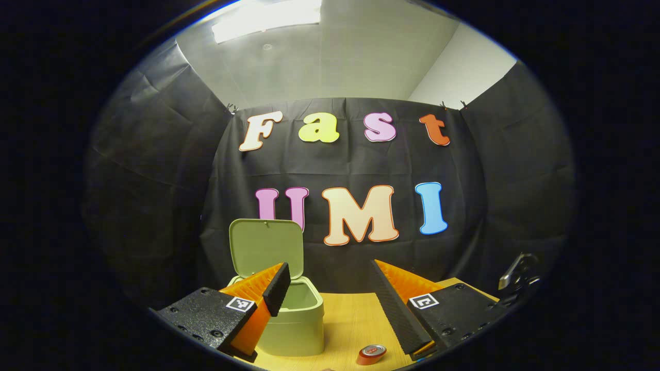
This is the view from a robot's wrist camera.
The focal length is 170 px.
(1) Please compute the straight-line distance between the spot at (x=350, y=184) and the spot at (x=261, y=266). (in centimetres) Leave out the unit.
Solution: 56.1
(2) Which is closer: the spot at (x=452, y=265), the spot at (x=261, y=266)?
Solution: spot at (x=261, y=266)
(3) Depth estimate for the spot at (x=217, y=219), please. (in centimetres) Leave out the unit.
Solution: 80.1
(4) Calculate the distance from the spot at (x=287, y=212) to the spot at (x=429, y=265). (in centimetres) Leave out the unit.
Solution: 78.5
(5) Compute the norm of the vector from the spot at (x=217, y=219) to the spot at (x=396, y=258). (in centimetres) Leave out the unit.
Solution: 100.4
